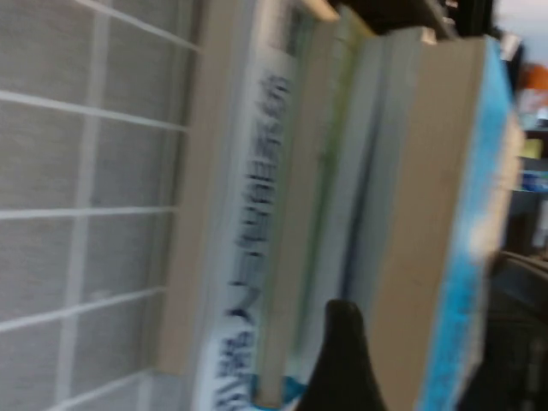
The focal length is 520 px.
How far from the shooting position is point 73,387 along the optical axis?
21.8 centimetres

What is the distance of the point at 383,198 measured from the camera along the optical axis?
269 mm

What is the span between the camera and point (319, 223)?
10.82 inches

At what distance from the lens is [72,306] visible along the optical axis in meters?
0.214

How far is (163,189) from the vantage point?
257mm

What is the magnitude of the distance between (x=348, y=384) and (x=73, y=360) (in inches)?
6.73

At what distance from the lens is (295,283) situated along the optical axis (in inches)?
10.61

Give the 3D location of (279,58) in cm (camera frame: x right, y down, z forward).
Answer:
(0.4, -7.7, 26.0)

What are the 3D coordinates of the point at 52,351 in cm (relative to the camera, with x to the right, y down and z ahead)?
(-8.7, 5.5, 20.7)

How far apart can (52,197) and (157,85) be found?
7.9 centimetres

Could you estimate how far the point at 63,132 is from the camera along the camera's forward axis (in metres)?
0.205

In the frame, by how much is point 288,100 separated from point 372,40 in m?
0.057

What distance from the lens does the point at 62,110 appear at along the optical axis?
203 mm

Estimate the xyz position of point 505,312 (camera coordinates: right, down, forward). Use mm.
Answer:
(180, 77, 399)

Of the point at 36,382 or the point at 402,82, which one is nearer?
the point at 36,382

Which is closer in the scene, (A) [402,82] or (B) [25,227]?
(B) [25,227]

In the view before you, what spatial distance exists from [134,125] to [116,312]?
8.6 centimetres

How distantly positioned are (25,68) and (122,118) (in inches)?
1.96

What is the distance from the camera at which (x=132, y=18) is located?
231 millimetres

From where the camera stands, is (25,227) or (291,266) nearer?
(25,227)

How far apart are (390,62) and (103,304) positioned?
188mm
